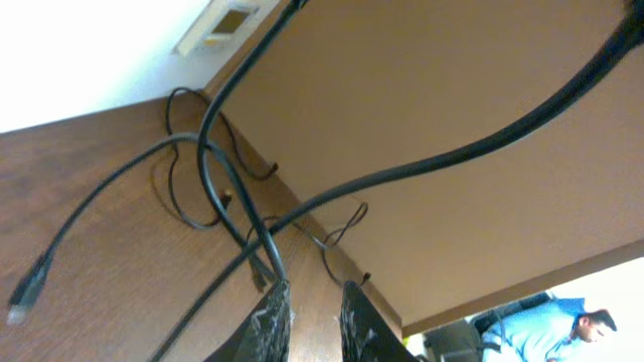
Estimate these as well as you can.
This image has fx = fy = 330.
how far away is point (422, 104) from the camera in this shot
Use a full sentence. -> Point (422, 104) is at a depth of 0.687m.
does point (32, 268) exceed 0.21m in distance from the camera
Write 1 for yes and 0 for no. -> 1
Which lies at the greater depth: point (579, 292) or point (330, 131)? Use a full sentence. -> Measured from the camera, the farther of point (579, 292) and point (330, 131) is point (579, 292).
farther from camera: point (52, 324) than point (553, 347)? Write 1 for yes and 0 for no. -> 0
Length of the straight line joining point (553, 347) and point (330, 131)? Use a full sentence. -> Point (553, 347) and point (330, 131) are 2.638m apart.
